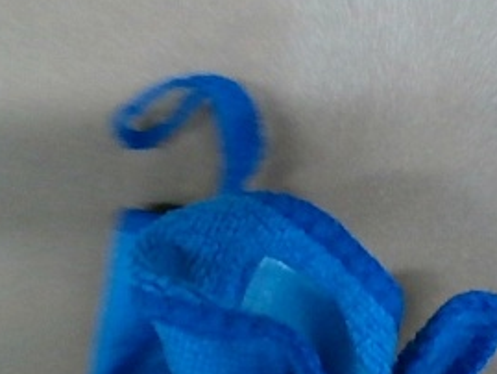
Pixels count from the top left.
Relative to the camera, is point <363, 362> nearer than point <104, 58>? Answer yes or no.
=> Yes.
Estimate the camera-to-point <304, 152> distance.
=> Around 16.5 centimeters.
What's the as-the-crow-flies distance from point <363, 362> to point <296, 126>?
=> Around 5.8 centimeters.
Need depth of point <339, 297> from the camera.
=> Around 13.2 centimeters.
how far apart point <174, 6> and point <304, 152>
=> Around 4.2 centimeters.
